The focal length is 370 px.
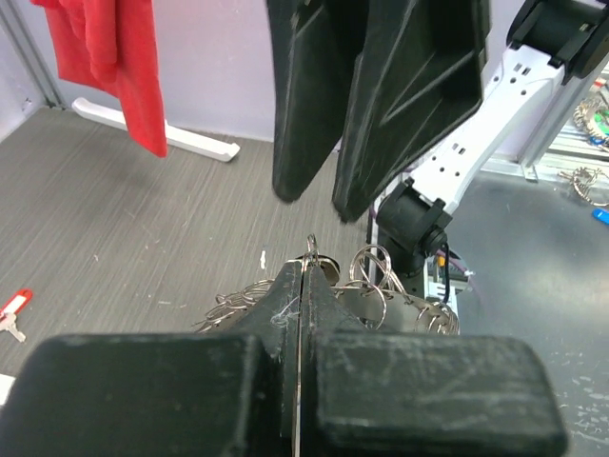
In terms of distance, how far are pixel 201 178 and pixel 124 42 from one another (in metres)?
0.279

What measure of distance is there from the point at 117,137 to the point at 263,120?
0.948 ft

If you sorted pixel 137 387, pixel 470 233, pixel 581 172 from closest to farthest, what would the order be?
pixel 137 387
pixel 470 233
pixel 581 172

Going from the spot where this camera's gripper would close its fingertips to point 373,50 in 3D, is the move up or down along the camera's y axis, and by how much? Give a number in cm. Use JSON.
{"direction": "up", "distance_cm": 7.6}

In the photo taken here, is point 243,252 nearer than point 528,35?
No

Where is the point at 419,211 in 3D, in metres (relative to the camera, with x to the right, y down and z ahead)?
(0.138, -0.022, 0.449)

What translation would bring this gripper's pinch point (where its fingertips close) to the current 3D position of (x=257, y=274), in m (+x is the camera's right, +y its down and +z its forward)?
(-0.067, 0.048, 0.396)

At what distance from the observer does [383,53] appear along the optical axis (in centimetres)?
12.0

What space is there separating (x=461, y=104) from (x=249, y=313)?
12.4 cm

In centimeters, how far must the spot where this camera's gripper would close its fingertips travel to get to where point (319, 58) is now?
8.8

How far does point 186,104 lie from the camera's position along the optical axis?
77.5 cm

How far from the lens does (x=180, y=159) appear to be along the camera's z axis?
69.7 cm

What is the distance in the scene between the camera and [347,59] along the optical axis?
0.168 metres

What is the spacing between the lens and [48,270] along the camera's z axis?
53.0 centimetres

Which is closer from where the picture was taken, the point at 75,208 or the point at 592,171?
the point at 75,208

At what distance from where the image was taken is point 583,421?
43.6 cm

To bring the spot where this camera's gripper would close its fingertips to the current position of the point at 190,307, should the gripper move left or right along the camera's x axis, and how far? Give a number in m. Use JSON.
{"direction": "left", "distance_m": 0.153}

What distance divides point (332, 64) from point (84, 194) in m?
0.607

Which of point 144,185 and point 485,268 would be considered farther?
point 144,185

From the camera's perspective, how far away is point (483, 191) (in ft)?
2.234

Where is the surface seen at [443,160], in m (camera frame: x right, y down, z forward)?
(0.166, -0.083, 0.442)

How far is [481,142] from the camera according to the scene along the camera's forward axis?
42.1cm

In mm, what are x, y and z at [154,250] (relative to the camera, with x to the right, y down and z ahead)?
(-227, 31, 563)

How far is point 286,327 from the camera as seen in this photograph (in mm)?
85

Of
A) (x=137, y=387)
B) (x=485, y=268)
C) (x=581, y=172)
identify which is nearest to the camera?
(x=137, y=387)

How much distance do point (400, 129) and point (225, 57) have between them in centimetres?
63.9

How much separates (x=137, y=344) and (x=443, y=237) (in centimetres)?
45.6
